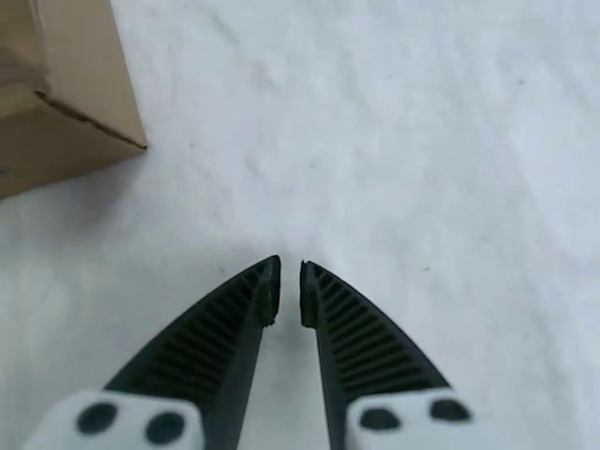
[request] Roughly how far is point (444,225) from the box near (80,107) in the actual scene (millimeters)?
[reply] Around 118 mm.
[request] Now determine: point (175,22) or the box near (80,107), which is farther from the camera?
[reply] Point (175,22).
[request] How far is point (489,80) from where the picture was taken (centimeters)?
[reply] Around 14.9 cm.
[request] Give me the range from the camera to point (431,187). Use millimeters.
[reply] Around 147 mm.
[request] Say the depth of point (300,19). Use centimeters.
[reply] Around 15.8 cm.
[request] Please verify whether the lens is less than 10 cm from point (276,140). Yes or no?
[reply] No.
